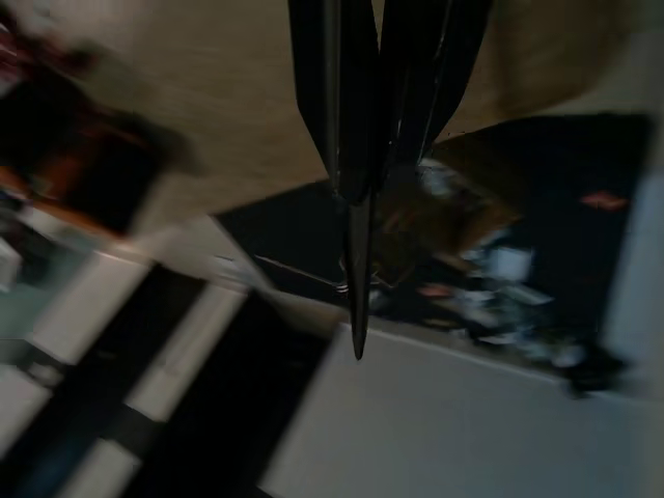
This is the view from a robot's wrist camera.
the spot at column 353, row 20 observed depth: 61 millimeters
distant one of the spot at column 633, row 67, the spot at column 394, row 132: The spot at column 633, row 67
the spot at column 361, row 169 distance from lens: 81 millimeters
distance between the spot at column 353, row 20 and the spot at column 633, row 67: 160 millimeters
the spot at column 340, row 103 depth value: 71 millimeters
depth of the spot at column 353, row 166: 81 millimeters
